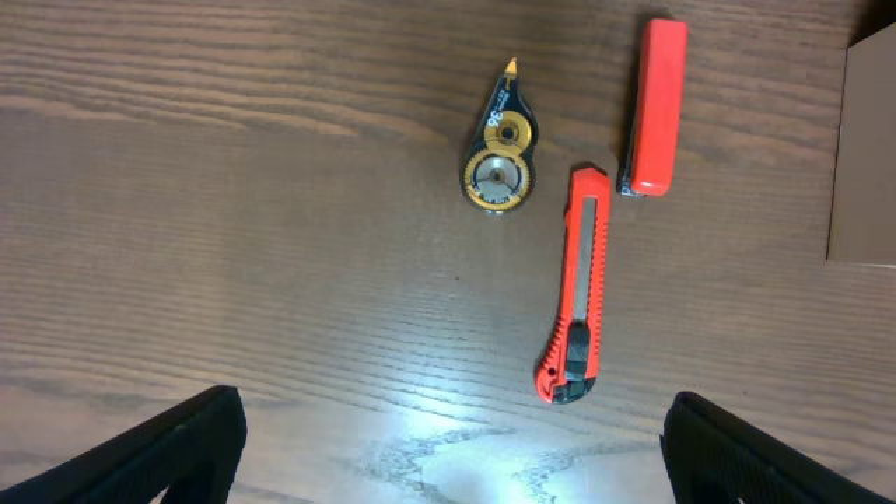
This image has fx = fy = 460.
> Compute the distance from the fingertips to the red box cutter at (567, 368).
About 20 centimeters straight-line.
